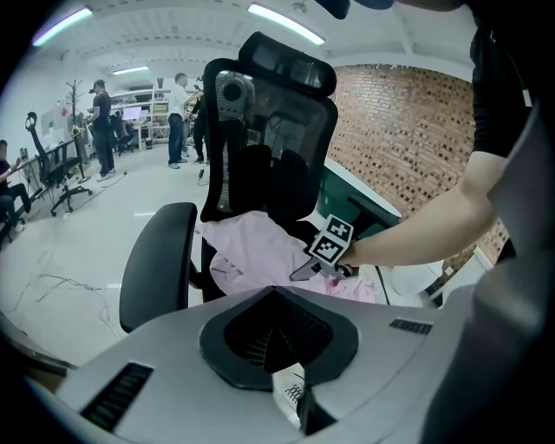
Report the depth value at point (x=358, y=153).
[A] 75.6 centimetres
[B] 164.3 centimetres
[B] 164.3 centimetres
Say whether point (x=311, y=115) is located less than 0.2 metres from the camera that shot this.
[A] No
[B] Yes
[A] No
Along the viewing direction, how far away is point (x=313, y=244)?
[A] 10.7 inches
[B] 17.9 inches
[A] 10.7 inches
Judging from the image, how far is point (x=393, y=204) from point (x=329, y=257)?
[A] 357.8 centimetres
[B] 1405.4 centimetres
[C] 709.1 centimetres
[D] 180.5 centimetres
[D] 180.5 centimetres
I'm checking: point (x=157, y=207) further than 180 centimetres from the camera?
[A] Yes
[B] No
[B] No
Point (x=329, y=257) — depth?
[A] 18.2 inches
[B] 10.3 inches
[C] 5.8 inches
[B] 10.3 inches
